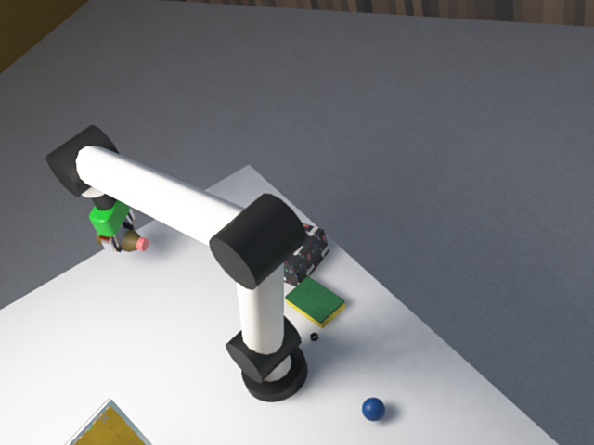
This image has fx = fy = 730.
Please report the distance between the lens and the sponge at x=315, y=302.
1.54 metres
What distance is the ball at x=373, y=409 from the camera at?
1.31 metres
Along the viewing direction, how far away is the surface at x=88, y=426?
1.23 metres
